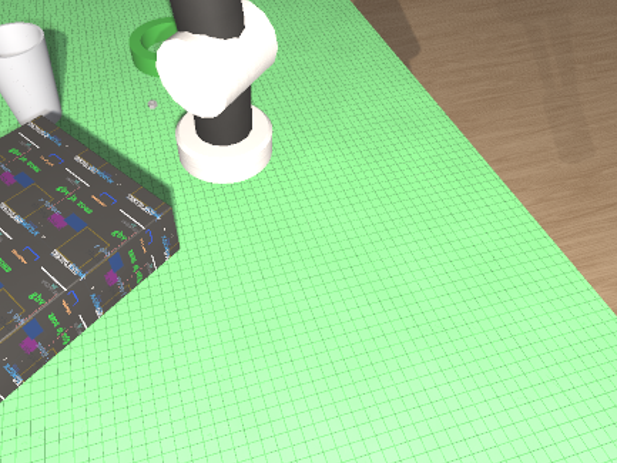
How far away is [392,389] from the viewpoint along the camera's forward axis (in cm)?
38.0

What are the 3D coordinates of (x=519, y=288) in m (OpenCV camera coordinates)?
(0.172, 0.046, 0.443)

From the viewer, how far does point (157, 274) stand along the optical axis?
1.391 ft

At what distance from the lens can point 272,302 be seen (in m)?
0.416

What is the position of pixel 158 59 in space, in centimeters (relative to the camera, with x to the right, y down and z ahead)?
(-12.7, -14.6, 41.0)

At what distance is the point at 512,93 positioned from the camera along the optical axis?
72.80 inches

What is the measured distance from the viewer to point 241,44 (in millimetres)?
405

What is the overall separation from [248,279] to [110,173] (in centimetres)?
14.9

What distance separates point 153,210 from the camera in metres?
0.392

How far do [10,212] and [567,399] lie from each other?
17.28 inches

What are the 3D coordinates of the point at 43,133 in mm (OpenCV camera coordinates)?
(-244, -90, 440)

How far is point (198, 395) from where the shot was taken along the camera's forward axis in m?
0.365

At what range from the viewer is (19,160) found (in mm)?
416

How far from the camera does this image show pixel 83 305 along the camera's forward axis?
36.8 cm
